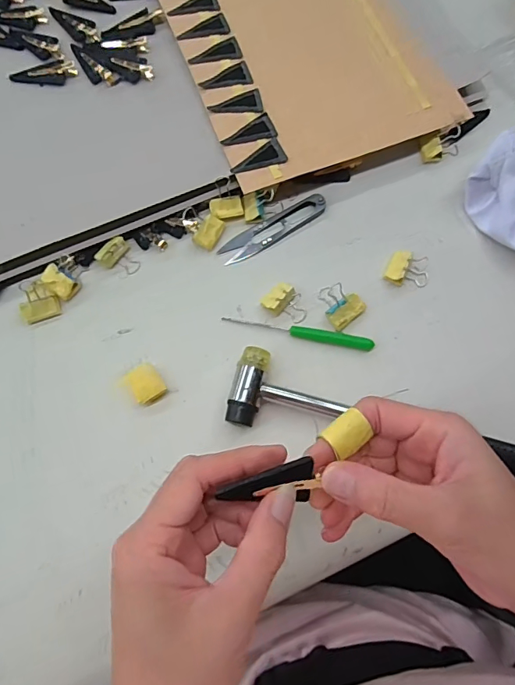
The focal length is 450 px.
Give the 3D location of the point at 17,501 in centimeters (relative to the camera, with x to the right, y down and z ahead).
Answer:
(-18.0, 11.9, 34.4)

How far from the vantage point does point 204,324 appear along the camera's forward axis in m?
0.371

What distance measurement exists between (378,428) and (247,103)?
304 mm

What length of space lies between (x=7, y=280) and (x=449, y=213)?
38.7 centimetres

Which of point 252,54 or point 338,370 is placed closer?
point 338,370

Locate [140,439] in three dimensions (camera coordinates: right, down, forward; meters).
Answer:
(-0.091, 0.074, 0.352)

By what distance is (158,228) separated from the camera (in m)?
0.388

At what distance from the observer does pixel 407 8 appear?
16.83 inches

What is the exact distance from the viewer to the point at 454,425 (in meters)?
0.230

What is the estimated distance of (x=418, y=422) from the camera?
0.778 feet

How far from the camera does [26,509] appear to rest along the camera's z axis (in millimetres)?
343

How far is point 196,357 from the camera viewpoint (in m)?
0.365

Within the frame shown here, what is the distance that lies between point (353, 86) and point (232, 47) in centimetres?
11.6

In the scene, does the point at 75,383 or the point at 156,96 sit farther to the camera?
the point at 156,96

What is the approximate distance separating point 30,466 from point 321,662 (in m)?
0.261

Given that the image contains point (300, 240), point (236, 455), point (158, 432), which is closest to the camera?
point (236, 455)

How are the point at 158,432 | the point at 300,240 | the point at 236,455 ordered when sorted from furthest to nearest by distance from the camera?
the point at 300,240 > the point at 158,432 > the point at 236,455

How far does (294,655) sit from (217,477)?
215mm

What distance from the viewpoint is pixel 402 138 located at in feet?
1.266

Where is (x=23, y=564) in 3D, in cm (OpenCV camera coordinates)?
(-17.0, 16.1, 33.4)

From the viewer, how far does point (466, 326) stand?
37.2 centimetres

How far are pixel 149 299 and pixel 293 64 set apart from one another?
9.93 inches

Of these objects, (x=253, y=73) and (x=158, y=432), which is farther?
(x=253, y=73)
